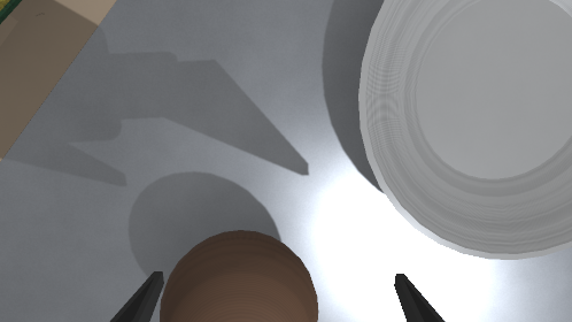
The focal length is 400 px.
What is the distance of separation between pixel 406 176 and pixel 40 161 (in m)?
0.17

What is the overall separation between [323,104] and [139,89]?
0.277 ft

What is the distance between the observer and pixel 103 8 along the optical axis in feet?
0.56

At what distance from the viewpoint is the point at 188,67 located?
0.18 metres

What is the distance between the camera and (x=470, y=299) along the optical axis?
220mm

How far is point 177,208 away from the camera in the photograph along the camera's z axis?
0.19m

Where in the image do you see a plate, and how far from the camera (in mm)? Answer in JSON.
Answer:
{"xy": [509, 101], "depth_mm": 195}

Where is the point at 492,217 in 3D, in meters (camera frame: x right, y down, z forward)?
(0.100, 0.028, 0.195)

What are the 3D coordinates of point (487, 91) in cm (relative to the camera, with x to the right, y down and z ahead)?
(9.6, -3.3, 19.2)

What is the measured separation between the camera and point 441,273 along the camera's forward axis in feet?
0.70

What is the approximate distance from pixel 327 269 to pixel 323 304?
20mm

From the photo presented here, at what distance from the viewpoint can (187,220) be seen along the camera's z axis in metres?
0.19

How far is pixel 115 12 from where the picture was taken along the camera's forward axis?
172mm

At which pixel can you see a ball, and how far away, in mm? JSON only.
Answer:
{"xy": [239, 307], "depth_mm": 139}

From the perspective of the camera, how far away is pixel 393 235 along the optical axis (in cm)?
20.7

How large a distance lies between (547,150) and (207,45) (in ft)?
0.57
